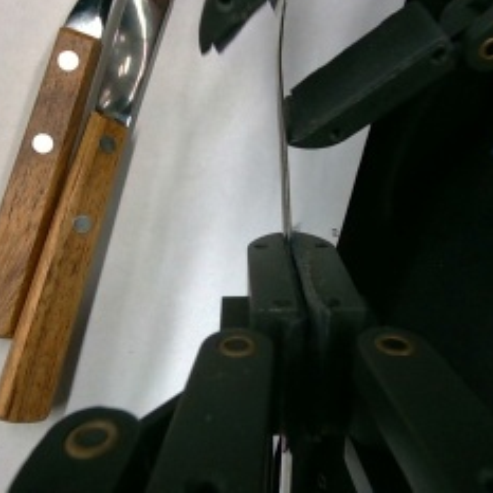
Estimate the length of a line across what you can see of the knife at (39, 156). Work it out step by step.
Real size: about 1.4 cm
Edges: (21, 150), (67, 166)
Size in pixels = sqrt((67 - 21)^2 + (166 - 150)^2) = 49 px
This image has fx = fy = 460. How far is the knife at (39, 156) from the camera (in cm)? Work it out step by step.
Distance = focal length * real size / size in pixels = 460 * 1.4 / 49 = 13.1 cm
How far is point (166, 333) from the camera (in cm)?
15.6
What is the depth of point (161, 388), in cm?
15.3
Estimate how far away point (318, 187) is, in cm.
17.0
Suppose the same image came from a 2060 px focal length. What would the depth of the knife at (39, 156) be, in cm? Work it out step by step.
Distance = focal length * real size / size in pixels = 2060 * 1.4 / 49 = 58.9 cm
